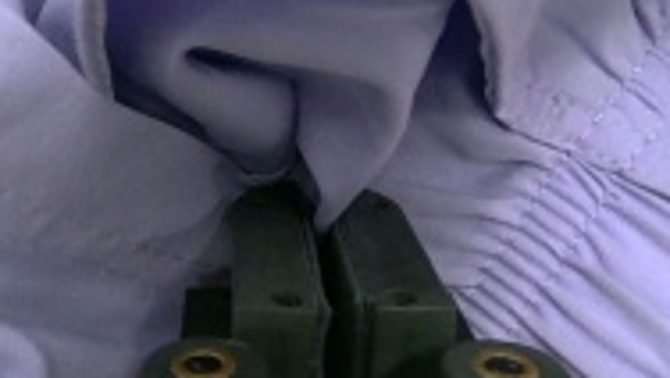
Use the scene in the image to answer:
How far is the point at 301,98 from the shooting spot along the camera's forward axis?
9.5cm

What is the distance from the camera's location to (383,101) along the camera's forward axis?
94 millimetres

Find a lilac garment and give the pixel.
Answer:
(500, 51)

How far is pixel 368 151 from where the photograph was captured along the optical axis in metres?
0.09

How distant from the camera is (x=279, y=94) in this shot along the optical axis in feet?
0.31
